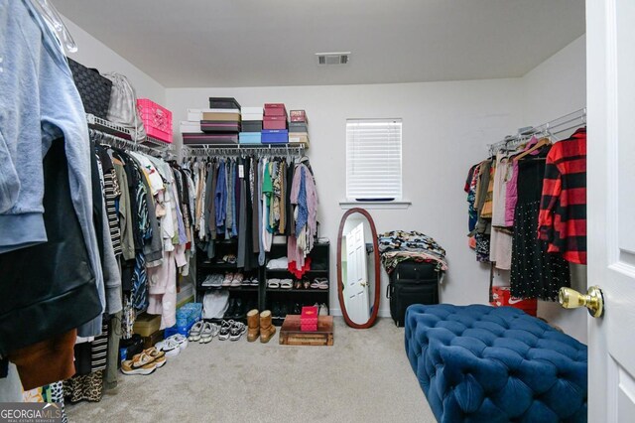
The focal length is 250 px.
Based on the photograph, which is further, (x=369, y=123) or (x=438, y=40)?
(x=369, y=123)

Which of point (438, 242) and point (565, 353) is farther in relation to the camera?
point (438, 242)

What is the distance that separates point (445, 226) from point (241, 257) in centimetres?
211

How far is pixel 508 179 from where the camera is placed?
6.47 ft

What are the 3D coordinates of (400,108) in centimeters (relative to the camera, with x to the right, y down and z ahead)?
(88, -109, 264)

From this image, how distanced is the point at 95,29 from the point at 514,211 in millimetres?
3458

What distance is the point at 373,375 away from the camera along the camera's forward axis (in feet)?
5.58

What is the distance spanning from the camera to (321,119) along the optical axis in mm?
2668

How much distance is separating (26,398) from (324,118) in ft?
9.23

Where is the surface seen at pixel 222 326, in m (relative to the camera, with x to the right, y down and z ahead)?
(-0.89, 1.07, 2.33)

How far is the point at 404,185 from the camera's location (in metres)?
2.67

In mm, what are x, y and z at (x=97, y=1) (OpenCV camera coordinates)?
(-1419, -1355, 1604)

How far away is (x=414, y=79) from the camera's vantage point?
2.57 meters

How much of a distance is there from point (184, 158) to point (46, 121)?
2.13 m

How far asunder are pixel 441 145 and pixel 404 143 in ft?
1.25

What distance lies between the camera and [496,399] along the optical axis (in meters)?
1.08

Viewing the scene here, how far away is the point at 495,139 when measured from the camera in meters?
2.60

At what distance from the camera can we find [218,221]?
231 centimetres

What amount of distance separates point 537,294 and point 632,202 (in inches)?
66.9

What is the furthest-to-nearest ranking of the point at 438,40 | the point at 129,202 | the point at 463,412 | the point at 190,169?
the point at 190,169
the point at 438,40
the point at 129,202
the point at 463,412

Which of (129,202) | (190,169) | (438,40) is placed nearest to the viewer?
(129,202)

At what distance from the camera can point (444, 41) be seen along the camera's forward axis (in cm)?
198

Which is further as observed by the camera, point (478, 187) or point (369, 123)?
point (369, 123)
